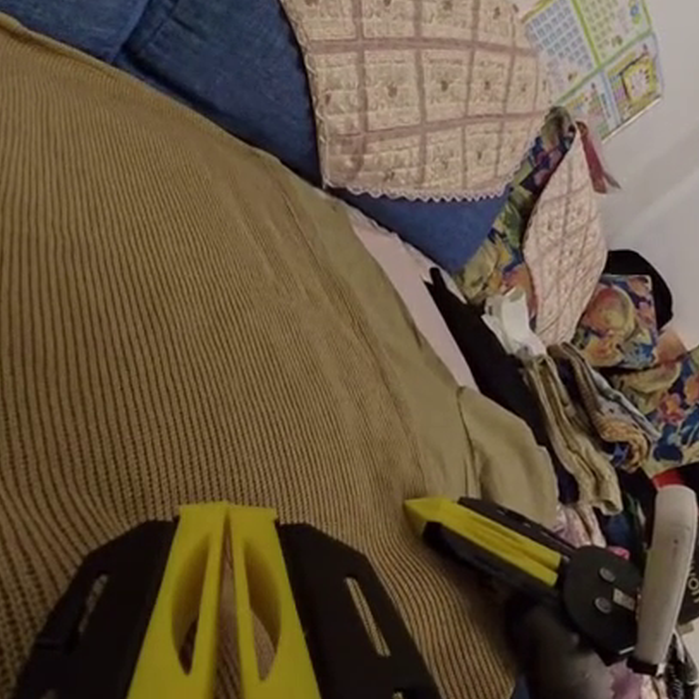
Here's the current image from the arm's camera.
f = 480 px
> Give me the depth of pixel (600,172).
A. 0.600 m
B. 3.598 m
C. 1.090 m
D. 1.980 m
B.
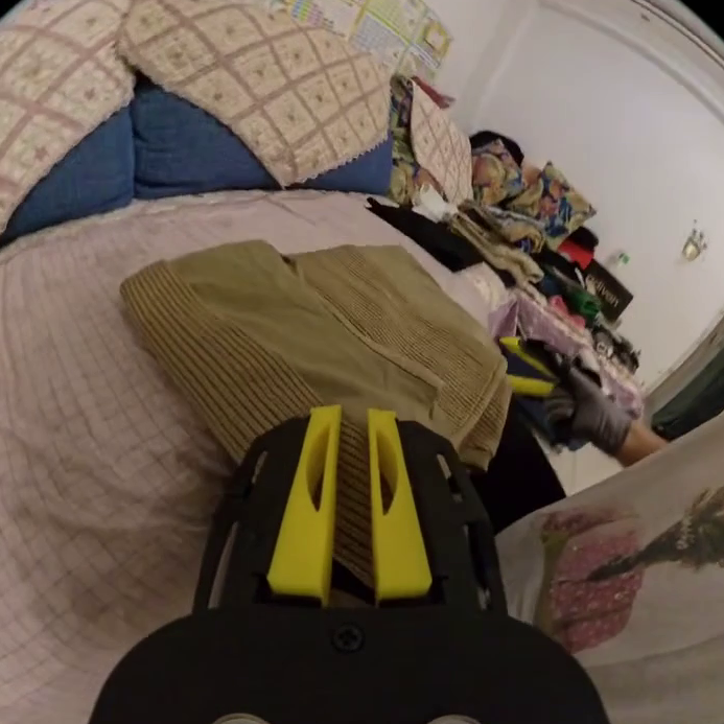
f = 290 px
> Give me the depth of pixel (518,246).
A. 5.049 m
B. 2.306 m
B.
